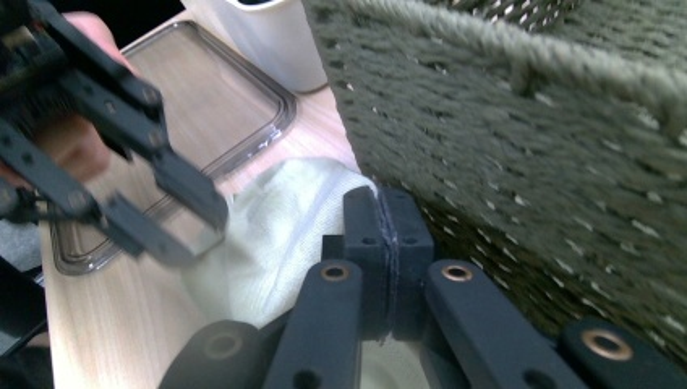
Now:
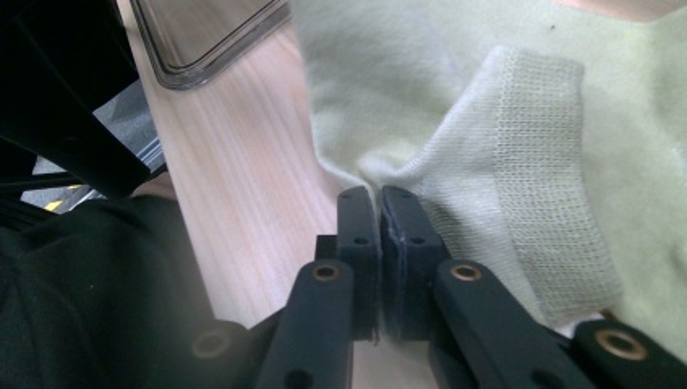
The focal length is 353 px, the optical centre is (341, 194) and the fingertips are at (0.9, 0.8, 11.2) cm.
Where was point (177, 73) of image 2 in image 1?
[75, 261]
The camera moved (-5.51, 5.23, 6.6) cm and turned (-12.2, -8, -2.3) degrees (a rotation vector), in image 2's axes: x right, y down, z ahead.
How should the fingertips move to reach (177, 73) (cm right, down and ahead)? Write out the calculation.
Same point in image 1: (75, 261)
Lens distortion: small
Corrected for the turn = (75, 261) rotated by (12.2, 8, 2.3) degrees = (147, 174)
Shift in y = 174 − 73 = 101 px
Pixels from centre = 174 − 194 = -20 px
Depth = (focal length × move down − pixels from centre × move ahead) ÷ shift = (353 × 5.23 − (-20) × 6.6) ÷ 101 = (1846.19 − (-132)) ÷ 101 = 1978.19 ÷ 101 = 19.6 cm
Right of the camera = (x − centre x) × depth ÷ focal length = (177 − 341) × 19.6 ÷ 353 = -9.1 cm
Down from the camera = (y − centre y) × depth ÷ focal length = (73 − 194) × 19.6 ÷ 353 = -6.7 cm
From the fingertips = (right, down, depth) − fingertips = (-9.1, -6.7, 19.6) − (0.9, 0.8, 11.2) = (-10.0, -7.5, 8.4) cm
If I closed now, would that point be between the fingertips? no
